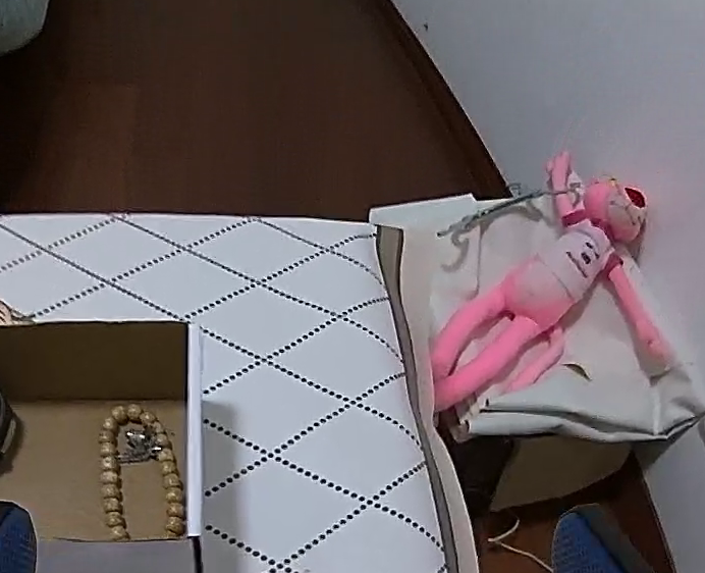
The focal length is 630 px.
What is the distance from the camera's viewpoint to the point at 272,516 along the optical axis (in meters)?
0.322

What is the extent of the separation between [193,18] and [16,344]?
5.411 feet

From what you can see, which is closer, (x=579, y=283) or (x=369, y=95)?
(x=579, y=283)

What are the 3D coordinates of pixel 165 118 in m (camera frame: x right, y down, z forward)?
(-0.404, -0.374, 1.312)

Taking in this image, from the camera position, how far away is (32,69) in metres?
1.402

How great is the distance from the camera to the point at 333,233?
48.4cm

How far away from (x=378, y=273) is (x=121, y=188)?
0.825 m

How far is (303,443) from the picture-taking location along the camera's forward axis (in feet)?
1.168

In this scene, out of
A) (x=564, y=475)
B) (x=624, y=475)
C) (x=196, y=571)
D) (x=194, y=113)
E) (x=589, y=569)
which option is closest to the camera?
(x=589, y=569)

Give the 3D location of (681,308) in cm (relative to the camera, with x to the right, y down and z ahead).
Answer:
(42.5, 2.2, 73.6)

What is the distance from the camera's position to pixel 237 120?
4.431 feet

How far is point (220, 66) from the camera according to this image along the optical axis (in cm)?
151.1

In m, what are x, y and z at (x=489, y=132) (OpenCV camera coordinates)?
(0.289, -0.323, 1.275)

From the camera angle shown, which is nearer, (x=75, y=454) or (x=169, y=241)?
(x=75, y=454)

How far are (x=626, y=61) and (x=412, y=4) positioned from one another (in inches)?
39.67

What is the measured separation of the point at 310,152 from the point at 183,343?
1.031 m

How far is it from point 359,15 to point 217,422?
180.3 centimetres

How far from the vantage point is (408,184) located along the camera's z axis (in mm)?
1292

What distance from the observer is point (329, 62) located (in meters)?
1.617

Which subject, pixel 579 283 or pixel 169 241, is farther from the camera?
pixel 579 283

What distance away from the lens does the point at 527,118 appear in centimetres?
111.1

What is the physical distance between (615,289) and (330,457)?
57.9 centimetres

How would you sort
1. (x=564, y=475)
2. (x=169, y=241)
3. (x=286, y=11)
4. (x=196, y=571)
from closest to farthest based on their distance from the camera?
1. (x=196, y=571)
2. (x=169, y=241)
3. (x=564, y=475)
4. (x=286, y=11)
